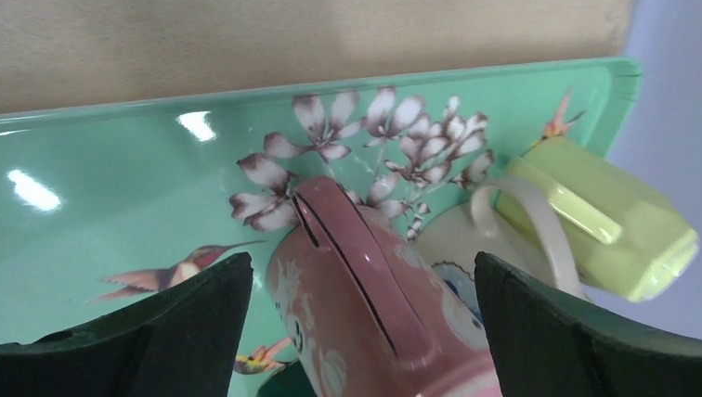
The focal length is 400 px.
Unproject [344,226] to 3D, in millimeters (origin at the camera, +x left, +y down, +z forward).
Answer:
(2, 12, 175)

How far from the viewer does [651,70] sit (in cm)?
31.0

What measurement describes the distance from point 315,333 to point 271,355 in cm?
11.4

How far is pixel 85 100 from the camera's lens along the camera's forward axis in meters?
0.148

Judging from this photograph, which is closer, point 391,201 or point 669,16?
point 391,201

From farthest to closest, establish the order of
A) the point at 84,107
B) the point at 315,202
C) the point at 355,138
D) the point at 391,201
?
the point at 391,201 → the point at 355,138 → the point at 315,202 → the point at 84,107

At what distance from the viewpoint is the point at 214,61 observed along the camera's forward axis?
0.530 ft

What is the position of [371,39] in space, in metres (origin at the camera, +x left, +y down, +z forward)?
(-0.010, -0.074, 0.188)

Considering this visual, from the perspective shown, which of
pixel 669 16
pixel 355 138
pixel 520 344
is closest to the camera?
pixel 520 344

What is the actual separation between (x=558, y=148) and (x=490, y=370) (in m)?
0.191

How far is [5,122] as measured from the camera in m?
0.135

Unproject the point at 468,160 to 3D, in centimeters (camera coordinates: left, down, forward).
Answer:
(-7.8, -2.5, 26.5)

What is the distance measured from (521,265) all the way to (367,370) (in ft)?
0.444

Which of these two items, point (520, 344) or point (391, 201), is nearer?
point (520, 344)

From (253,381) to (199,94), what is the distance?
0.704ft

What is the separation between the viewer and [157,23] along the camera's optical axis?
146 millimetres

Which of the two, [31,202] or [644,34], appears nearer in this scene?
[31,202]

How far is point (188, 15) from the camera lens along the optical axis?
0.488 feet

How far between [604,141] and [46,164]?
36.2cm

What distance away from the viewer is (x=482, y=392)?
15.7cm

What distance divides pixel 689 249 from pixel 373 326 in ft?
0.694

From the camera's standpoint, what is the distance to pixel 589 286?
27.7 centimetres

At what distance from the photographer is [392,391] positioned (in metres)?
0.151
